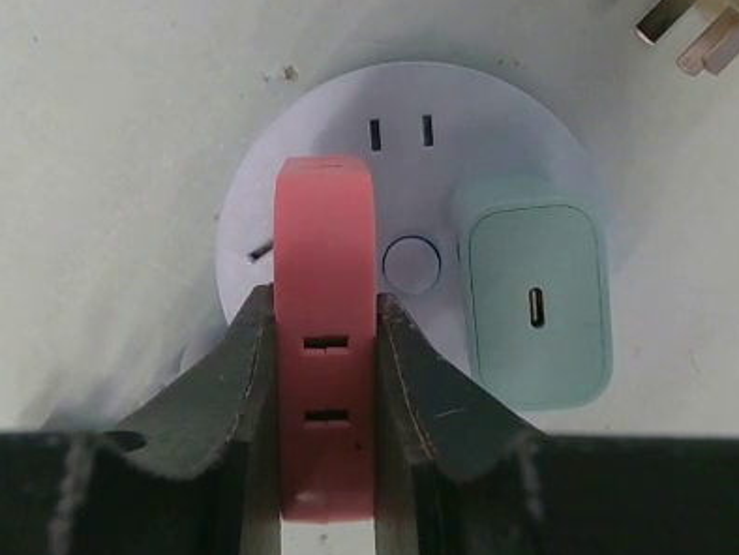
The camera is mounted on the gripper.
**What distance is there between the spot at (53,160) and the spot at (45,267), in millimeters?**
33

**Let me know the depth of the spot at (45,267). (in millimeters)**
218

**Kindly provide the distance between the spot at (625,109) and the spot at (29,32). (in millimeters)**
169

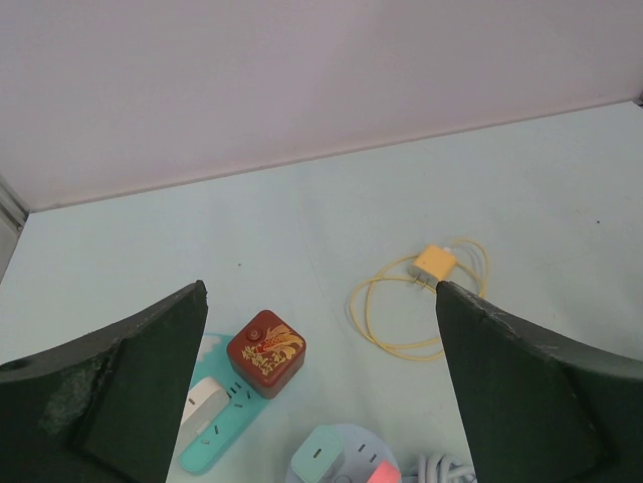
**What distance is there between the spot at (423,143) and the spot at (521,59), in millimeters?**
209

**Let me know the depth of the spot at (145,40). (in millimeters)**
514

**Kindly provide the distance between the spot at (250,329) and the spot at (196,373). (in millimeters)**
84

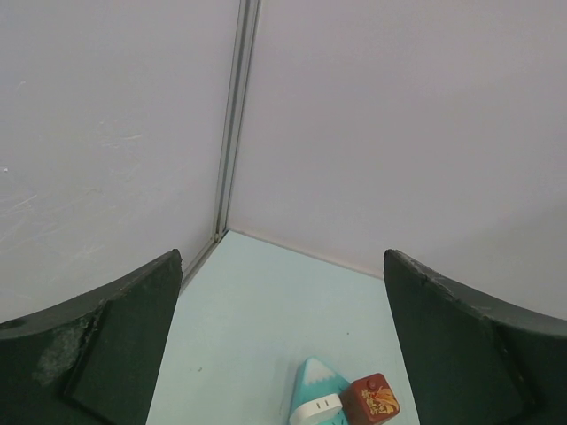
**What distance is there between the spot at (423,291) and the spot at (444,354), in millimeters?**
20

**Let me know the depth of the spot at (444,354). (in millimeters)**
91

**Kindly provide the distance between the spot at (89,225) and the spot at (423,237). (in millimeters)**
664

